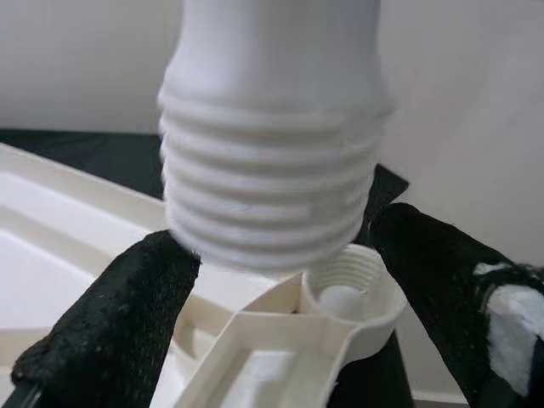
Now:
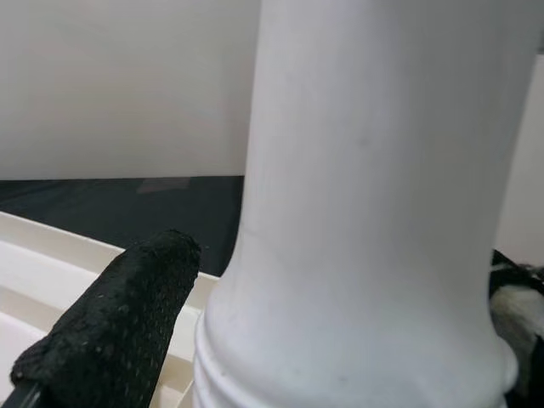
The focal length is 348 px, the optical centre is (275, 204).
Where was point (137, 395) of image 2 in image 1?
on the gripper
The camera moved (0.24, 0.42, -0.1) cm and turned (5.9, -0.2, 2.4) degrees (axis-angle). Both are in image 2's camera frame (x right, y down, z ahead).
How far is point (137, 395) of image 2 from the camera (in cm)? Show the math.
In image 1: it moves with the camera, so can't triangulate
Estimated depth ≈ 6.2 cm
